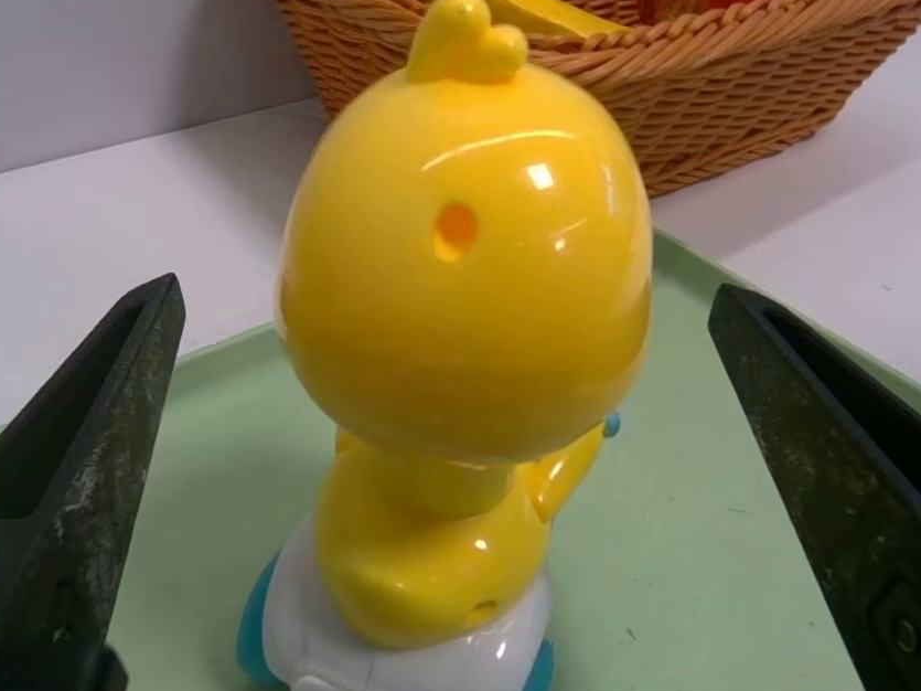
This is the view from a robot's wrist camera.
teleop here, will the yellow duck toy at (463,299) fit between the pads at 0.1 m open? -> Yes.
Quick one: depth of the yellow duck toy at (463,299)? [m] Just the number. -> 0.077
